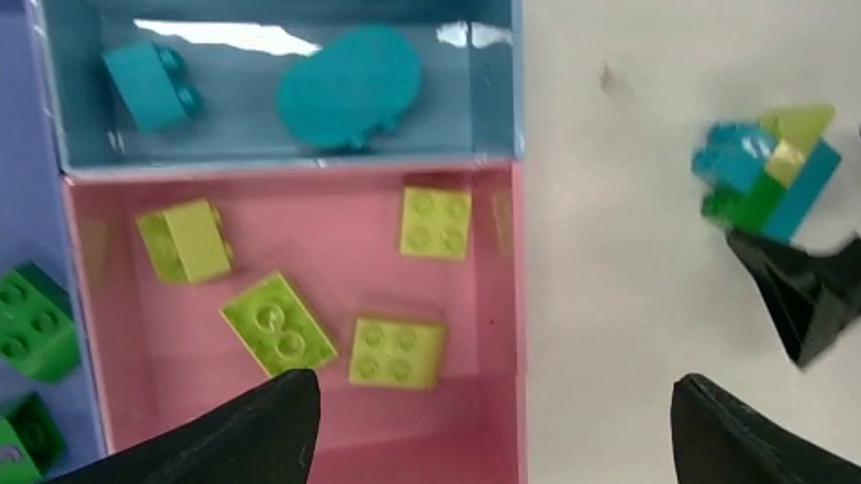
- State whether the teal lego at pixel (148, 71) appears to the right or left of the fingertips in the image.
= left
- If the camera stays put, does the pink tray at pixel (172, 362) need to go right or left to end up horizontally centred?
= right
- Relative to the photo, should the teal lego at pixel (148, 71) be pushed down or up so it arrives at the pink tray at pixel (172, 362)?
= down
